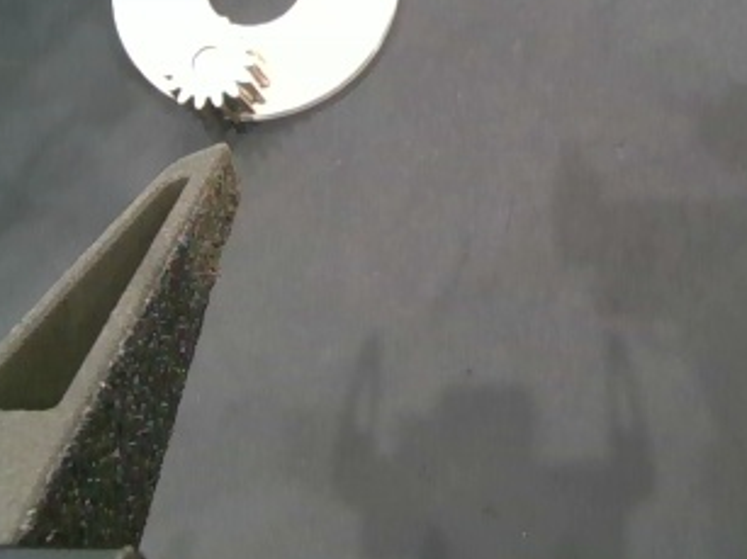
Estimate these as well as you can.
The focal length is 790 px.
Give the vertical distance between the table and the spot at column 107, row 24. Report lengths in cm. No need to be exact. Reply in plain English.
The spot at column 107, row 24 is 0 cm above the table.

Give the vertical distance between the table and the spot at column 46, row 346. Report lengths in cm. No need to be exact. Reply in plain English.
The spot at column 46, row 346 is 26 cm above the table.

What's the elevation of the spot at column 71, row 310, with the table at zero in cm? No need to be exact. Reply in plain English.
The spot at column 71, row 310 is 26 cm above the table.

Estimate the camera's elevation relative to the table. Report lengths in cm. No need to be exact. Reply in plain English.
The lens's height over the table is 35 cm.

